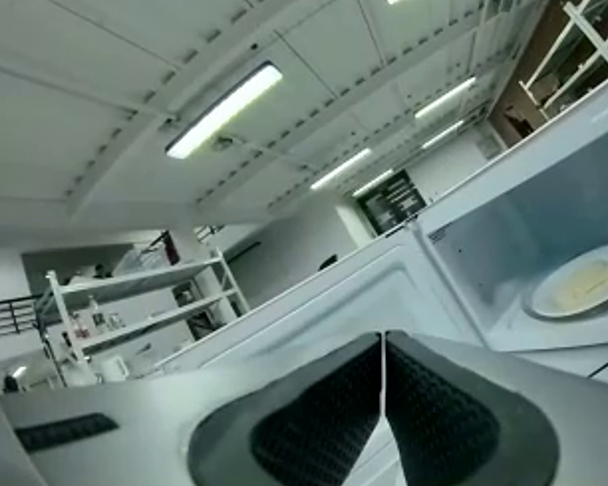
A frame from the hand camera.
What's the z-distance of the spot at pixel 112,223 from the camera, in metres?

3.47 metres

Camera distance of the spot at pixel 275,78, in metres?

2.15 metres

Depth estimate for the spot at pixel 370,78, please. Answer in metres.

3.35 metres

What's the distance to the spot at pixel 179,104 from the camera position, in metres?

2.25 metres

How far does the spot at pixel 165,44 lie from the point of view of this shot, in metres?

1.84 metres

